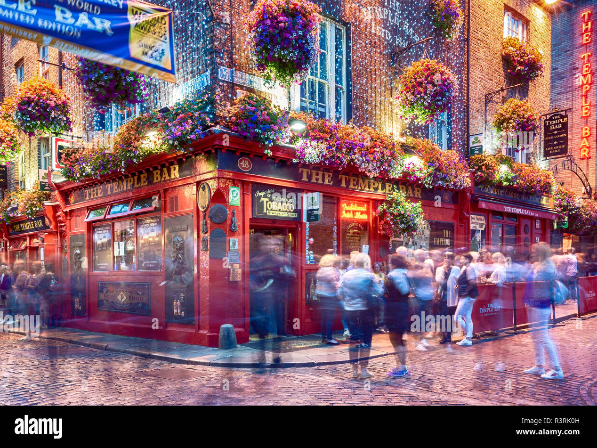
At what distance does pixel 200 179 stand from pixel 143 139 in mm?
1893

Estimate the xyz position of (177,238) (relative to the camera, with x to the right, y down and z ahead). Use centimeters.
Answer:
(-279, 33, 1127)

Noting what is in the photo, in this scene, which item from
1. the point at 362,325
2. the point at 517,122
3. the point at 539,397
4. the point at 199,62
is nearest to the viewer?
the point at 539,397

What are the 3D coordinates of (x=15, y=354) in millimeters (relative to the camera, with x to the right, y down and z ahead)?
(-5872, 2719, 10116)

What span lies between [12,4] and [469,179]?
1374 cm

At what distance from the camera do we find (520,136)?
17993mm

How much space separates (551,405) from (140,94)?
937 cm

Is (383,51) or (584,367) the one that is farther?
(383,51)

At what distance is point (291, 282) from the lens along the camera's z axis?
11671 millimetres

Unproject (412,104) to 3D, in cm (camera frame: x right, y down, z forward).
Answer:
(325, -341, 1391)

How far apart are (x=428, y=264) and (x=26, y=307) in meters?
10.4

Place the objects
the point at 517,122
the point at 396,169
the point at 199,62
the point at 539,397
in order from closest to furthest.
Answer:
1. the point at 539,397
2. the point at 199,62
3. the point at 396,169
4. the point at 517,122

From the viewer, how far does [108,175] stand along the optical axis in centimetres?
1315

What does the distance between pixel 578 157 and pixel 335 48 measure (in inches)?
658

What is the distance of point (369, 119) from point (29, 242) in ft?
44.9

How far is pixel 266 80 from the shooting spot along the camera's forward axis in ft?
36.4

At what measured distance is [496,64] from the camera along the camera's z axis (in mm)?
18882

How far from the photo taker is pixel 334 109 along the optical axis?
43.5 feet

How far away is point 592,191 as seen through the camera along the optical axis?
23557 millimetres

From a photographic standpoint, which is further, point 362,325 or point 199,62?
point 199,62

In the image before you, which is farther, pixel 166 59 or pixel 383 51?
pixel 383 51

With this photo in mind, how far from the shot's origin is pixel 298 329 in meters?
11.7

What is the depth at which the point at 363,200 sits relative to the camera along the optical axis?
534 inches
